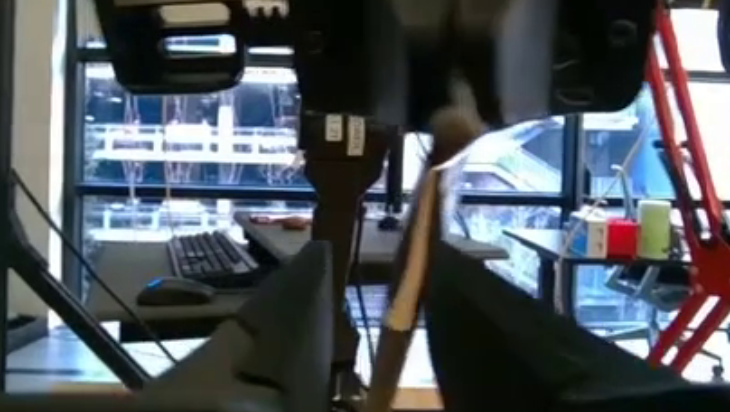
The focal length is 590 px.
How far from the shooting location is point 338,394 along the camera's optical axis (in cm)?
68.2

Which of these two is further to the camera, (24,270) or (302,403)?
(24,270)

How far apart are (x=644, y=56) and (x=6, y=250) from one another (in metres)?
0.656

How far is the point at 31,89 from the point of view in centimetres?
327.3

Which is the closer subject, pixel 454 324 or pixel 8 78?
pixel 454 324

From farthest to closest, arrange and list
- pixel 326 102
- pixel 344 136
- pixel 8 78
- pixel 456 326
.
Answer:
1. pixel 8 78
2. pixel 344 136
3. pixel 326 102
4. pixel 456 326

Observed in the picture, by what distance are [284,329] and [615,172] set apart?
3997 mm

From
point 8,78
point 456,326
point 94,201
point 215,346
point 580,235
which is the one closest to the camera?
point 215,346

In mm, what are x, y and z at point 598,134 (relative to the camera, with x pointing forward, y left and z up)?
(3741, -1461, 455)

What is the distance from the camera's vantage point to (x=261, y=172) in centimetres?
352.8

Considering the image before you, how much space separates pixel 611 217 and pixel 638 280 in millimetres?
1204

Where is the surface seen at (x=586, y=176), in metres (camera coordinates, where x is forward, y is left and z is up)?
(3.740, -1.374, 0.194)

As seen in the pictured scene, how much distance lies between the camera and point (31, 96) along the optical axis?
327.8 cm

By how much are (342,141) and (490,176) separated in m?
3.362

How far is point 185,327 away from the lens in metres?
0.951

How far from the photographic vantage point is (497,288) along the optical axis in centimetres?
8.4

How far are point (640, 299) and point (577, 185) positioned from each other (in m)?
0.774

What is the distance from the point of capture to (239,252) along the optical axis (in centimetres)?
125.5

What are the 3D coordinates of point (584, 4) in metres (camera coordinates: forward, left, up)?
(0.117, -0.044, 0.040)

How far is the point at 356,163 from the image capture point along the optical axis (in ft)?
1.649

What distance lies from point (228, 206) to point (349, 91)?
11.529 ft

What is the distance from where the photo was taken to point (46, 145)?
3354 millimetres

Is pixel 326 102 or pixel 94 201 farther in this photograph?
pixel 94 201
